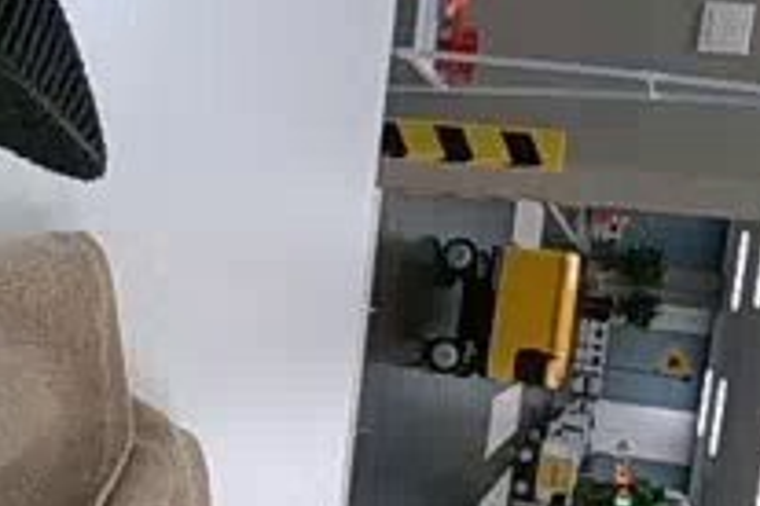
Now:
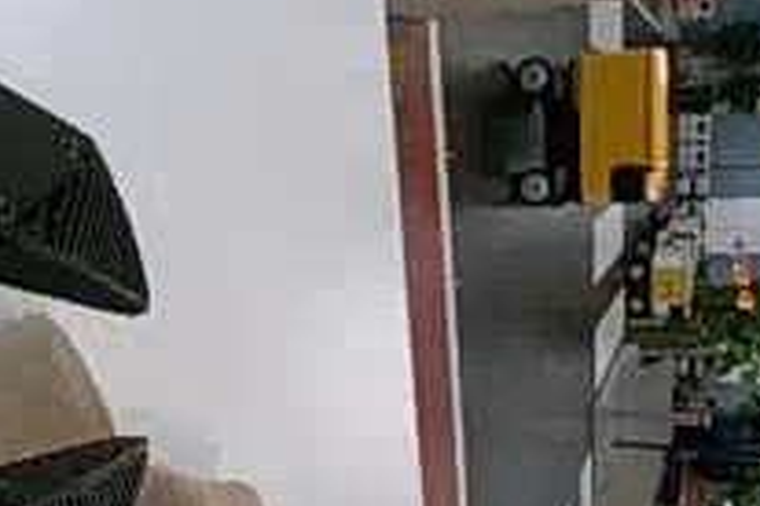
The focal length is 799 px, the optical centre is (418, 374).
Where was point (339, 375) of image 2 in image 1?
[289, 444]
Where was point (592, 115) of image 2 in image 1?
[507, 300]
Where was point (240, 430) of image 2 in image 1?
[207, 463]
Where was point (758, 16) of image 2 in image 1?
[660, 246]
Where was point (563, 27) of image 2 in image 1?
[493, 219]
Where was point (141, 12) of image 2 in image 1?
[216, 99]
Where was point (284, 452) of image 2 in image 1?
[235, 497]
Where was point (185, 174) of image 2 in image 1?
[217, 232]
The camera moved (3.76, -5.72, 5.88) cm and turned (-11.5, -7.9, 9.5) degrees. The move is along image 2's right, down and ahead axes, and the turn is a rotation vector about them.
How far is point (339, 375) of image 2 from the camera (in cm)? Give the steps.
Match in image 1: (289, 444)
Lens distortion: small
Corrected for the turn = (289, 444) rotated by (11.5, 7.9, -9.5) degrees = (400, 295)
Disparity in y = 295 - 375 = -80 px
Pixels from centre = 295 - 374 = -79 px
Depth = (focal length · move down - pixels from centre · move ahead) / disparity = (799 · (-5.72) - (-79) · 5.88) / (-80) = (-4570.28 - (-464.52)) / (-80) = -4105.76 / (-80) = 51.3 cm
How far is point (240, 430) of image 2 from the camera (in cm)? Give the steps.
Match in image 1: (207, 463)
Lens distortion: small
Corrected for the turn = (207, 463) rotated by (11.5, 7.9, -9.5) degrees = (326, 326)
Disparity in y = 326 - 430 = -104 px
Pixels from centre = 326 - 374 = -48 px
Depth = (focal length · move down - pixels from centre · move ahead) / disparity = (799 · (-5.72) - (-48) · 5.88) / (-104) = (-4570.28 - (-282.24)) / (-104) = -4288.04 / (-104) = 41.2 cm
